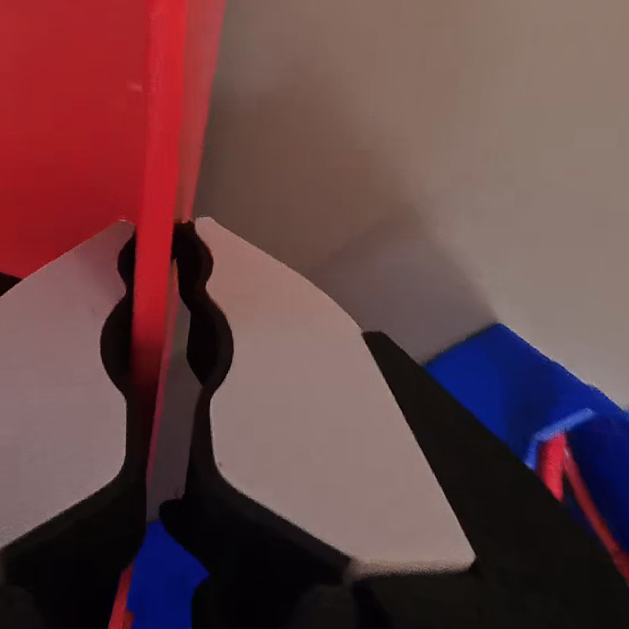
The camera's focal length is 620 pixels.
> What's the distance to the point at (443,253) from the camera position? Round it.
Approximately 30 cm.
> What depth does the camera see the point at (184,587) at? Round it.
I'd estimate 28 cm.
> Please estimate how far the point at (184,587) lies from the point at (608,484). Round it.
Somewhere around 18 cm.
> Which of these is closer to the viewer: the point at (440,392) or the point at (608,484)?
That would be the point at (440,392).
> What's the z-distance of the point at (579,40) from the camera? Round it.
The camera is 27 cm from the point at (579,40).
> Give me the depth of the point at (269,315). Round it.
10 cm or so.
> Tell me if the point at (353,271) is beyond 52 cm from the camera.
No.
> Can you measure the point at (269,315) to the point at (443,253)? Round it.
Just about 22 cm.
